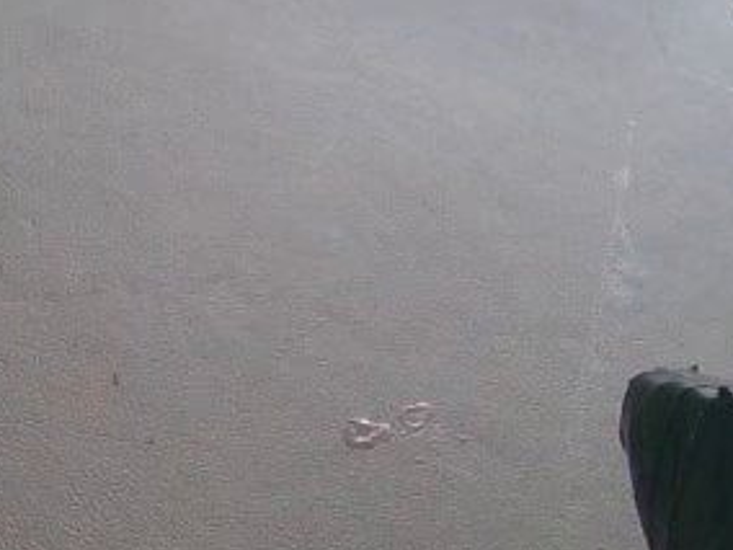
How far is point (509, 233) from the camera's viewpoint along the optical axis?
0.194 m

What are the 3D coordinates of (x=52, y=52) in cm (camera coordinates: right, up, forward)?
(-5.9, 4.2, 18.7)

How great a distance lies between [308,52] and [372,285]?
0.225 feet

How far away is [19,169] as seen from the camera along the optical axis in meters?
0.161

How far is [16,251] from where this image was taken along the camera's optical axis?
0.148 m

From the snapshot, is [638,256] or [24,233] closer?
[24,233]

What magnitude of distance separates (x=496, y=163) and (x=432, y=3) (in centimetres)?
6.1

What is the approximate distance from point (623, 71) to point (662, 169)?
0.039 meters

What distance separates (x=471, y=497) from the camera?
145mm

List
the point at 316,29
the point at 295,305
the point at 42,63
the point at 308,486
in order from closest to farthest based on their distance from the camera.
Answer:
the point at 308,486
the point at 295,305
the point at 42,63
the point at 316,29

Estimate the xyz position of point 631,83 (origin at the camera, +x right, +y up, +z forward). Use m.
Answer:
(0.061, 0.045, 0.256)

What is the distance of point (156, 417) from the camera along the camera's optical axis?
13.5 cm

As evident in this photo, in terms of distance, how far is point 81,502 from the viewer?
12.1 cm

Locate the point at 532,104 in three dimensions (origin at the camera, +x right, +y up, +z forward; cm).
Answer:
(3.5, 3.7, 23.3)

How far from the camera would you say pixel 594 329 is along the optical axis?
0.182 metres

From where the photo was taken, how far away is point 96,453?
5.01 inches

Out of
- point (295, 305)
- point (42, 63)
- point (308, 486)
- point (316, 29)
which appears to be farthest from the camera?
point (316, 29)

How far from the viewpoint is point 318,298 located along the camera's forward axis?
164 mm

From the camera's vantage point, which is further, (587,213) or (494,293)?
(587,213)

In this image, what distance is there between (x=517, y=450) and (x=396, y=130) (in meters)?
0.077

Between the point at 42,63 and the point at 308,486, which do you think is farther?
the point at 42,63

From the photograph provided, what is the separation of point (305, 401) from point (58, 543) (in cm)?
4.4

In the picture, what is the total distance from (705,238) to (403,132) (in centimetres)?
6.3
